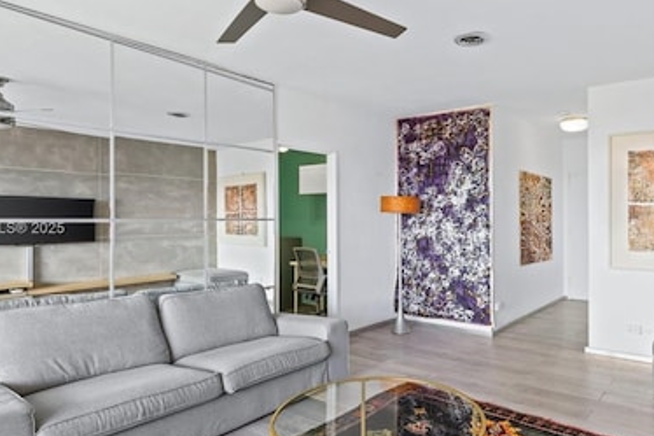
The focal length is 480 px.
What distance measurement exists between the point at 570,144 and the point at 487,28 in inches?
199

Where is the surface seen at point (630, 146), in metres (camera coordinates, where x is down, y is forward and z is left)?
(-0.65, 3.98, -2.77)

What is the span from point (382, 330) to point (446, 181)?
194 cm

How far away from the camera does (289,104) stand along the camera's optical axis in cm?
484

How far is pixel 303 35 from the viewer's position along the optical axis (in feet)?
11.2

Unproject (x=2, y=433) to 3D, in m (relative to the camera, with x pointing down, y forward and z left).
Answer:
(0.91, 2.23, 1.33)

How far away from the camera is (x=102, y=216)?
12.2 ft

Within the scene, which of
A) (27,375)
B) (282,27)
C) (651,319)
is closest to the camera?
(27,375)

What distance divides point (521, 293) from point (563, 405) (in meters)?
2.83

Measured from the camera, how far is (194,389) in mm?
2811

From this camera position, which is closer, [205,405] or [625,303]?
[205,405]

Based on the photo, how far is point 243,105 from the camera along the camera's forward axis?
178 inches

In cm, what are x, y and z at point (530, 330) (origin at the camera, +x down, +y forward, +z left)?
(131, 525, -240)

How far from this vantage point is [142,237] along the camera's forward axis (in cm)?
388

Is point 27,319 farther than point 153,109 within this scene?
No

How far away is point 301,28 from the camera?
3.30m

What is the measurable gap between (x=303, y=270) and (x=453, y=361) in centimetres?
277

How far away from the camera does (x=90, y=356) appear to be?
3.00m

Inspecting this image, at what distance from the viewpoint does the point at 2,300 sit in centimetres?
331

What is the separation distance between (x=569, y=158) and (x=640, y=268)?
384 cm

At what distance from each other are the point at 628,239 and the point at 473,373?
189 centimetres

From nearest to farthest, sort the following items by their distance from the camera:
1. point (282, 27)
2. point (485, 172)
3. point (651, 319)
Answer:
1. point (282, 27)
2. point (651, 319)
3. point (485, 172)
